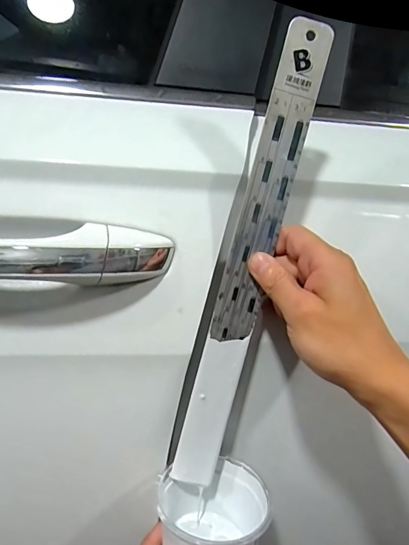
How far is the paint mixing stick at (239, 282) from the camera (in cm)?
28.9
